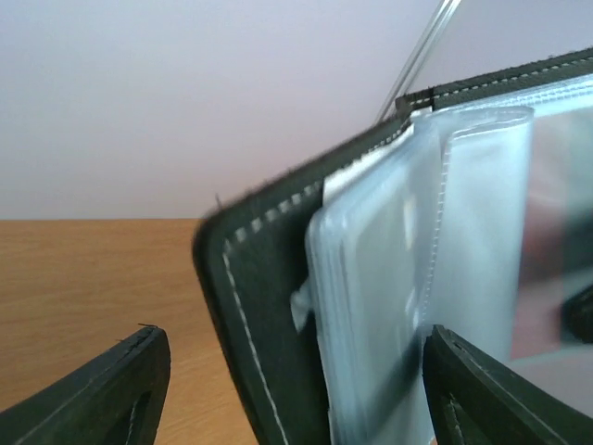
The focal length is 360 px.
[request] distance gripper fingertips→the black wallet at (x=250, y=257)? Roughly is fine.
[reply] 5 cm.
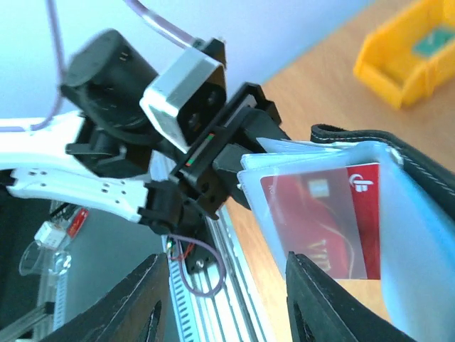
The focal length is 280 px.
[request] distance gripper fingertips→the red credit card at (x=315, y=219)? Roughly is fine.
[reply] 7 cm.
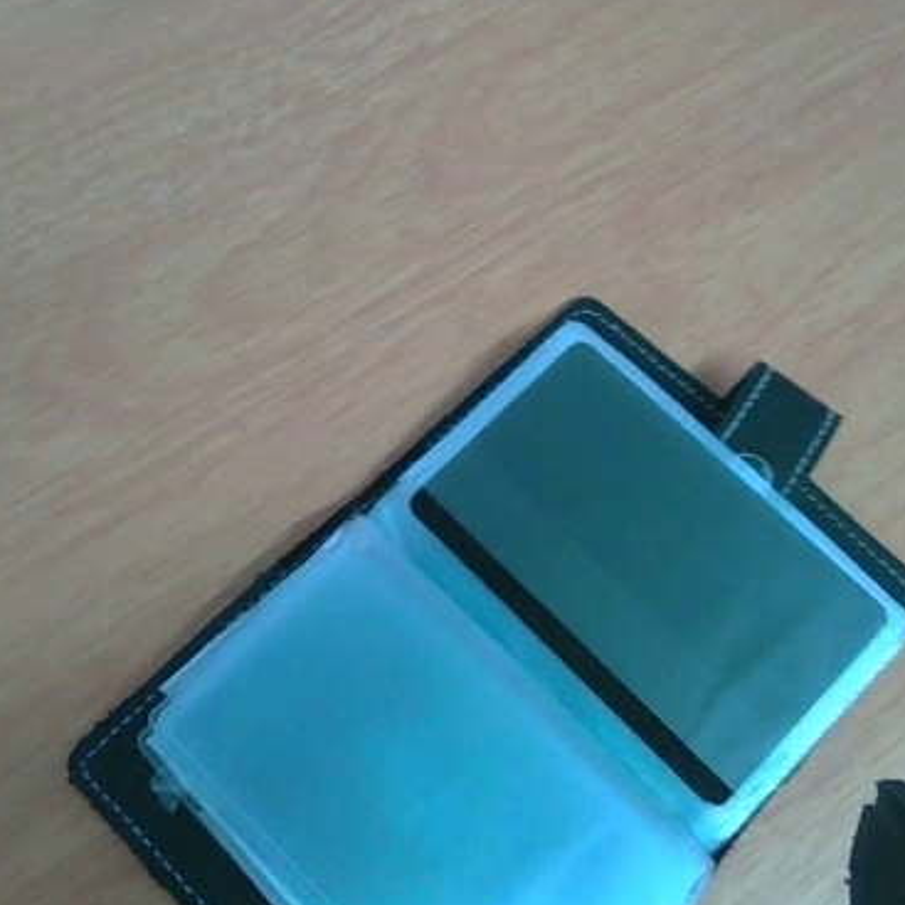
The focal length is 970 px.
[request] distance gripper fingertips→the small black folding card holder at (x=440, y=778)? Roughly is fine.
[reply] 9 cm.
